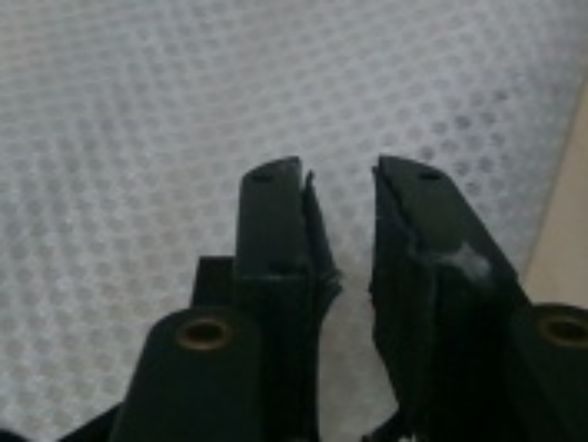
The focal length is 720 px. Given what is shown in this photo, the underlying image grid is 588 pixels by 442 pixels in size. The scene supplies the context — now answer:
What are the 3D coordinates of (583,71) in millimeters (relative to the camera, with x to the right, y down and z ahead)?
(65, -34, 161)

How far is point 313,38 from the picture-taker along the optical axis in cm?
16.0

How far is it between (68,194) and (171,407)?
9.7 cm

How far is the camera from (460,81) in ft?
0.504

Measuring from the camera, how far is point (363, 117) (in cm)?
15.1

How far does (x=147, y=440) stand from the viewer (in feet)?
0.179

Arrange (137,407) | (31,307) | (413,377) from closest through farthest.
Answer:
(137,407) → (413,377) → (31,307)

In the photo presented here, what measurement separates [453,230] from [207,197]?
7.5cm

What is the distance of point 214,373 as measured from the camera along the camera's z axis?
0.206 feet

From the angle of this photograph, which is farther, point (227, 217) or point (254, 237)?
point (227, 217)

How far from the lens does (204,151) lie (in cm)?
15.0

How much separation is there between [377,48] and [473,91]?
2.3 cm

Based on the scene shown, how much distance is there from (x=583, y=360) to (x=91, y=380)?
0.095m

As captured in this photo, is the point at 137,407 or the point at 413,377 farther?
the point at 413,377

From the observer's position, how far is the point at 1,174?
14.6 cm

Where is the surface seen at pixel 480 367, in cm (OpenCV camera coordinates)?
(1.9, 1.5, 7.4)

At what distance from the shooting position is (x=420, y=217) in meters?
0.084

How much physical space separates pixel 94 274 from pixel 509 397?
9.5 centimetres

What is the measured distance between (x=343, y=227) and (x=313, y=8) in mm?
56

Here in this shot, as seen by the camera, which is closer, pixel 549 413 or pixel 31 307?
pixel 549 413

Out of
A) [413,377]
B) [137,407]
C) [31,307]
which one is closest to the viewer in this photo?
[137,407]

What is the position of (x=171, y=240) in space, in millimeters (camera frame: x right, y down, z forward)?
(-24, 4, 143)

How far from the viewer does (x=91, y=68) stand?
157 mm
